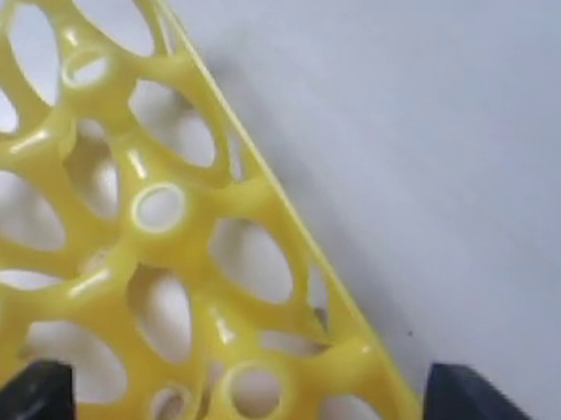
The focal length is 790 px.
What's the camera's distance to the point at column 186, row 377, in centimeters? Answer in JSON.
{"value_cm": 19.4}

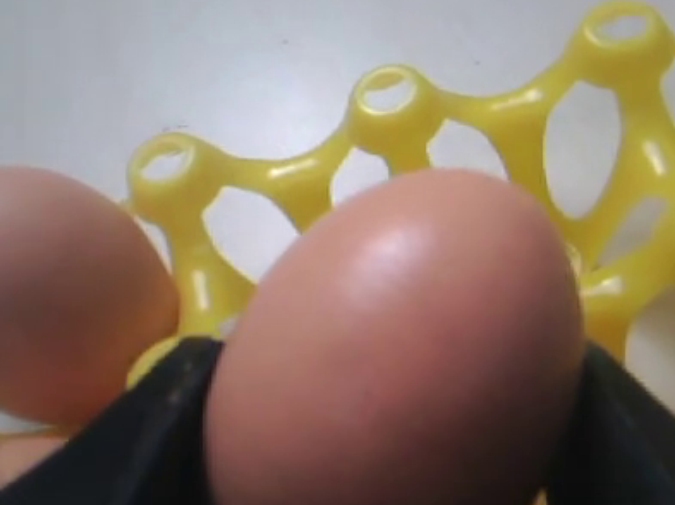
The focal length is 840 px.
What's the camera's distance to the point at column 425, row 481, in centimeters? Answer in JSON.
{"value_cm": 8.9}

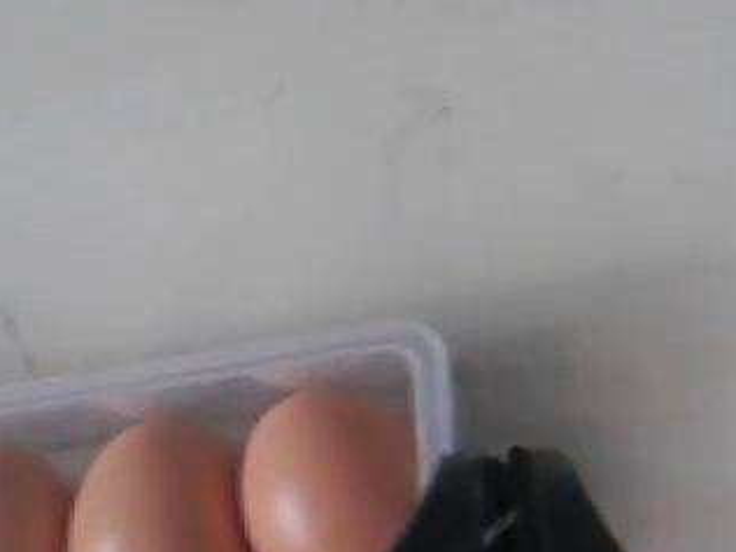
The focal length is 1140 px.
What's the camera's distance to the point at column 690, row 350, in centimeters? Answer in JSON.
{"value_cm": 27.5}

